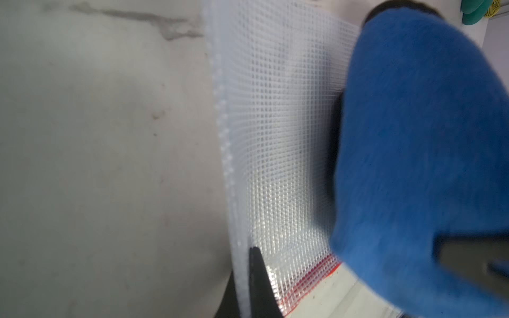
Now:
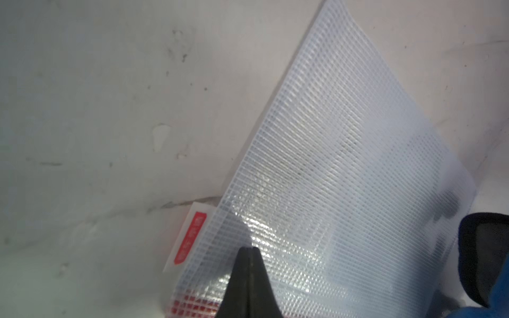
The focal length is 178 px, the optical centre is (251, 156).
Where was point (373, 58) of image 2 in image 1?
out of view
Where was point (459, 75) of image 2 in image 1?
out of view
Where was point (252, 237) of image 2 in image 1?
moved
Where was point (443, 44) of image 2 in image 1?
out of view
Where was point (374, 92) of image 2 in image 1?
out of view
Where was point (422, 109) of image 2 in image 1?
out of view
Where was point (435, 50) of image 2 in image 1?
out of view
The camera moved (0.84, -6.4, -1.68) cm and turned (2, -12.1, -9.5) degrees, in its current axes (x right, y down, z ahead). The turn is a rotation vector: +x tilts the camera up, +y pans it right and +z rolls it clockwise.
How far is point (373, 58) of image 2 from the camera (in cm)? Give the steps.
In image 1: out of view, so can't triangulate
Depth ≈ 10.7 cm
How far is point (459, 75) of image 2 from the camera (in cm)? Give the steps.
In image 1: out of view, so can't triangulate
Depth ≈ 14.1 cm
